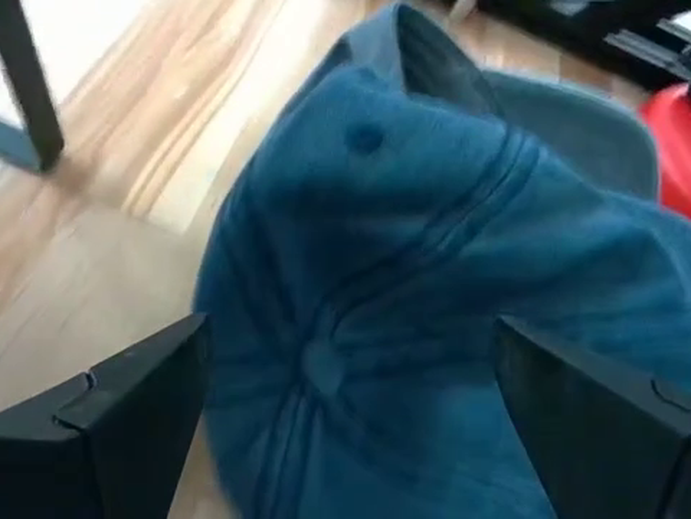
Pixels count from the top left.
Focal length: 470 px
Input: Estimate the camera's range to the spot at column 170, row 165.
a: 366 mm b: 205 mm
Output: b
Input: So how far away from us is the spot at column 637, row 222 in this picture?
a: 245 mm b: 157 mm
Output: b
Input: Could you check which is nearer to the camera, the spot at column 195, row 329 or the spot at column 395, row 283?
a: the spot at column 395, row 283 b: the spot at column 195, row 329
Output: b
